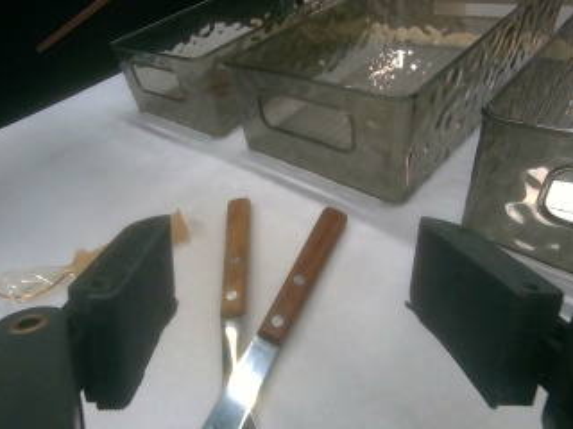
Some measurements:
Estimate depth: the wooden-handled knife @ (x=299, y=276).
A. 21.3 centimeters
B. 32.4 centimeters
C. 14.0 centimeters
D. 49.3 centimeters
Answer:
A
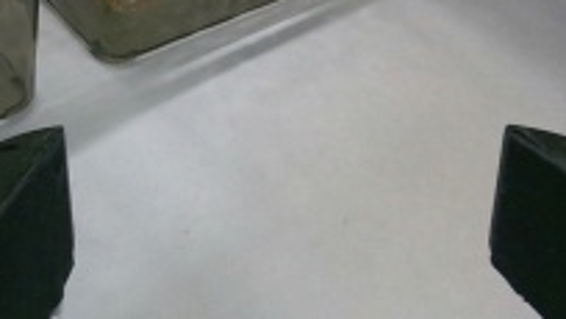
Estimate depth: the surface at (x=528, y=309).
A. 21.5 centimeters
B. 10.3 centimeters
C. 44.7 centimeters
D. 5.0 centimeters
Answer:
A
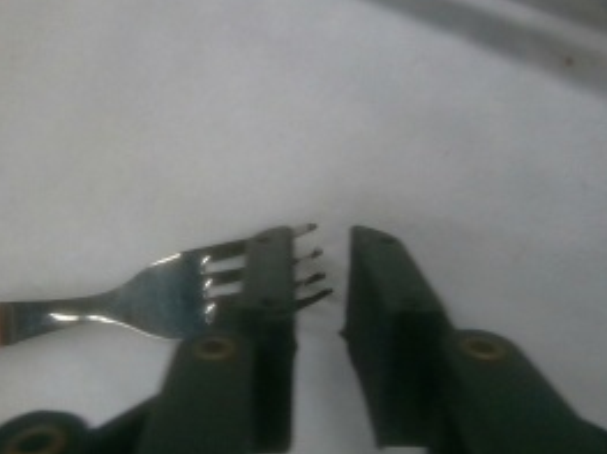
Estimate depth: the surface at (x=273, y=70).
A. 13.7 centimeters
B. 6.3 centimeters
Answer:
A
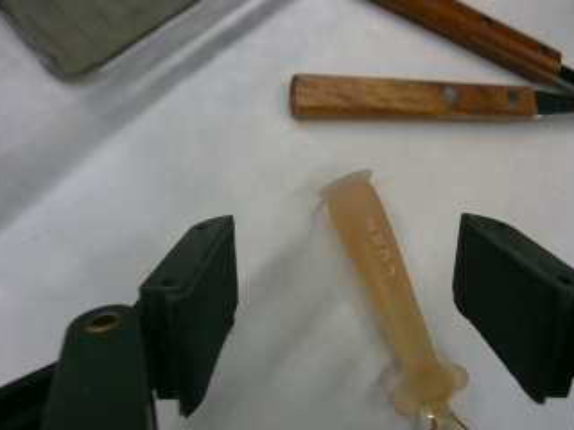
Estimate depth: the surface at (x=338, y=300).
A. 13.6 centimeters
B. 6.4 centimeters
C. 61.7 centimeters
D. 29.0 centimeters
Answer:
A
